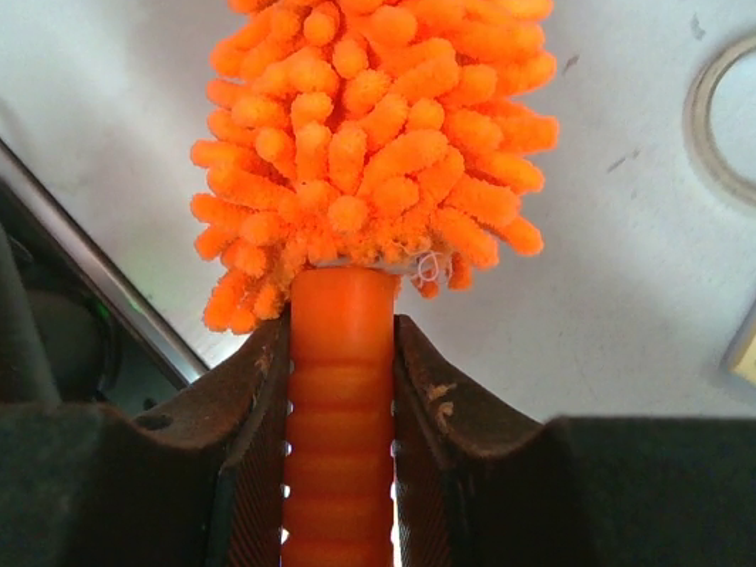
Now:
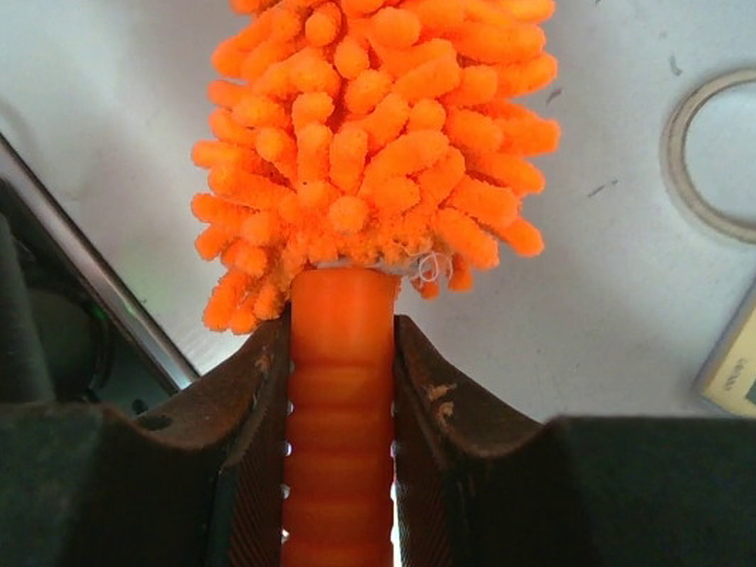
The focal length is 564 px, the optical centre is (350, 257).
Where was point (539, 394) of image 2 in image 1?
[561, 377]
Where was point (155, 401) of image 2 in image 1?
[162, 399]
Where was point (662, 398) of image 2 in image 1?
[690, 377]
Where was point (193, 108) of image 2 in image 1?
[190, 91]
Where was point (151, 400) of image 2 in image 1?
[161, 397]
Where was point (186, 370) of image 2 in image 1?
[196, 364]
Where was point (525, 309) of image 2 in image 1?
[545, 290]
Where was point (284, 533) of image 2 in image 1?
moved
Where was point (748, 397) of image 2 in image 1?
out of view
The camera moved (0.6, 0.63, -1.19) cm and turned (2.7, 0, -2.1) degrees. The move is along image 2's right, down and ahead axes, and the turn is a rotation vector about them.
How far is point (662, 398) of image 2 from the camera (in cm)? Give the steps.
Same point in image 1: (690, 377)
Lens distortion: small
Corrected for the turn = (690, 377) rotated by (-2.7, 0, 2.1) degrees = (689, 418)
Parallax in x = 689 - 662 = 27 px
Pixels from centre = 689 - 350 = 339 px
Depth = (focal length * move right - pixels from centre * move ahead) / parallax = (564 * 0.6 - 339 * (-1.19)) / 27 = (338.4 - (-403.41)) / 27 = 741.81 / 27 = 27.5 cm
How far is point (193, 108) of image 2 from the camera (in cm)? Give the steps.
Same point in image 1: (190, 91)
Lens distortion: small
Corrected for the turn = (190, 91) rotated by (-2.7, 0, 2.1) degrees = (198, 114)
Parallax in y = 114 - 108 = 6 px, too small to triangulate
Depth: about 30.2 cm
